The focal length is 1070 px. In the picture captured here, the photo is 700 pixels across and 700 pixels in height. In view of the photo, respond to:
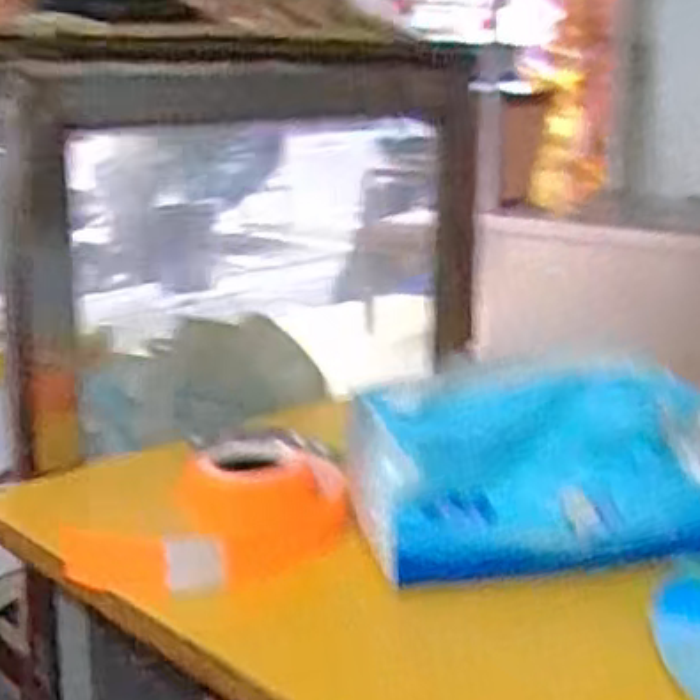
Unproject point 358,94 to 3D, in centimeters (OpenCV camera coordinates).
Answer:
(0.6, -16.6, 69.7)

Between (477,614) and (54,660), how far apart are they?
11.31 inches

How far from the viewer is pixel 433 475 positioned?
1.480ft

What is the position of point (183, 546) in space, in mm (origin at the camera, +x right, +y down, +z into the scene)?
(-68, 81, 441)

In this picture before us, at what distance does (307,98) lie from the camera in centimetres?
68.8

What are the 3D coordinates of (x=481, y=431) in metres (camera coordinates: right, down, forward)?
(0.056, 0.035, 0.457)

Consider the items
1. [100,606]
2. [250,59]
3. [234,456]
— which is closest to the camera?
[100,606]

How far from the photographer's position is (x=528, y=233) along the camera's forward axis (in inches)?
111.42

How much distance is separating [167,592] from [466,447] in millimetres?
138

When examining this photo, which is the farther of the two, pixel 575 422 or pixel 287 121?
pixel 287 121

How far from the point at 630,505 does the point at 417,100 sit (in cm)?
36.0

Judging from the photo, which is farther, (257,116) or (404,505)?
(257,116)

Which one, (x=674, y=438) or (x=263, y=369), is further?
(x=263, y=369)

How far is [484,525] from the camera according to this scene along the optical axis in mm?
452

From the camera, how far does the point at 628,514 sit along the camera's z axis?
0.458 meters

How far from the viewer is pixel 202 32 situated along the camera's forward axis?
60.9 centimetres

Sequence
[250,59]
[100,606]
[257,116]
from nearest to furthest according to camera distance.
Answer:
[100,606] < [250,59] < [257,116]

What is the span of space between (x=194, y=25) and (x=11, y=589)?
0.345 meters

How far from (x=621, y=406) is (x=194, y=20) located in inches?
13.02

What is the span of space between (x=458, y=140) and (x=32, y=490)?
40.4 centimetres

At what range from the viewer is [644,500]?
45.9 cm

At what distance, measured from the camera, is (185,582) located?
0.446 m

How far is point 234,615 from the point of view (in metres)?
0.452
